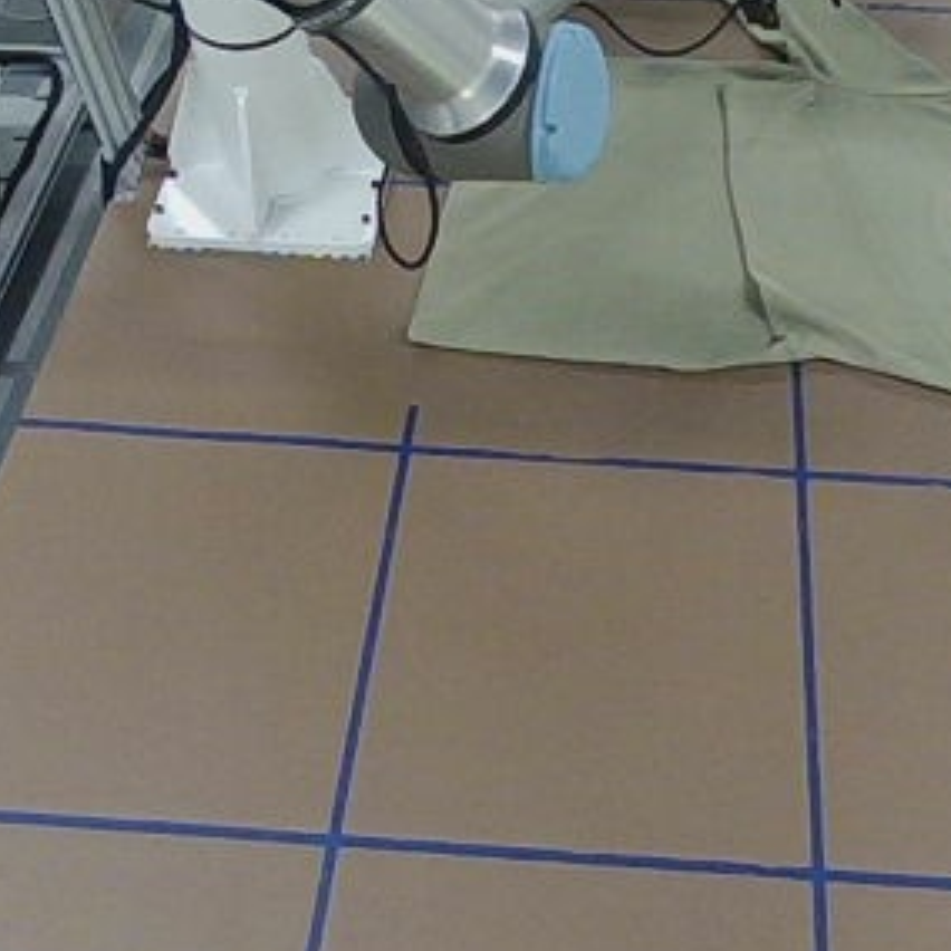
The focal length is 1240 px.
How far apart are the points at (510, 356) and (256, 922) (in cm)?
61.9
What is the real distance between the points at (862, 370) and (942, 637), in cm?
31.9
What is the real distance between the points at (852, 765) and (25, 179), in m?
2.207
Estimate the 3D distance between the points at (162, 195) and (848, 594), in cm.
90.8
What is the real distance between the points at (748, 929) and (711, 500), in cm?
41.4
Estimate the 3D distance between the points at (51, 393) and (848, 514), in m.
0.826
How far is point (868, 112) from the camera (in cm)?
155.8
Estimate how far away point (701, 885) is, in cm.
100.1
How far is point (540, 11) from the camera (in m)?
1.148
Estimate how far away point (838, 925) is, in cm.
98.0
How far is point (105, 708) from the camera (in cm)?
108.8
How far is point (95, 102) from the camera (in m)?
1.376
